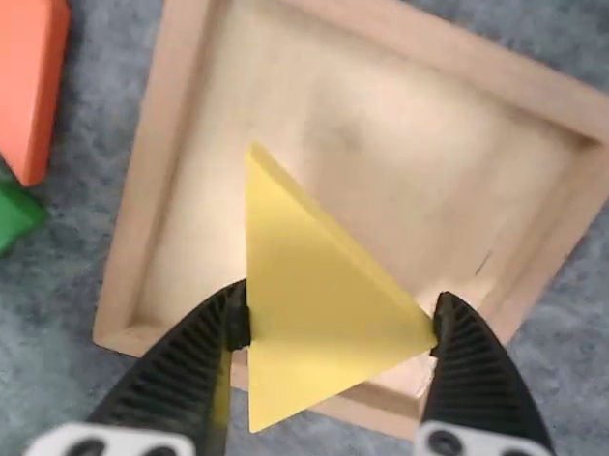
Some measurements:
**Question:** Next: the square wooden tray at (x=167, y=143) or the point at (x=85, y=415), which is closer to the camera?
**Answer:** the square wooden tray at (x=167, y=143)

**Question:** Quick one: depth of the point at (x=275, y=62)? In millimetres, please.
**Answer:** about 113 mm

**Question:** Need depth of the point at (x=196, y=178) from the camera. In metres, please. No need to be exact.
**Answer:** about 0.13 m

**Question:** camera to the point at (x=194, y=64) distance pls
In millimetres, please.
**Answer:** about 108 mm

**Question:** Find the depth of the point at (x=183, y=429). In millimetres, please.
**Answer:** about 77 mm

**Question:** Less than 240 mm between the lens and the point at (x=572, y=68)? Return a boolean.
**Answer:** true

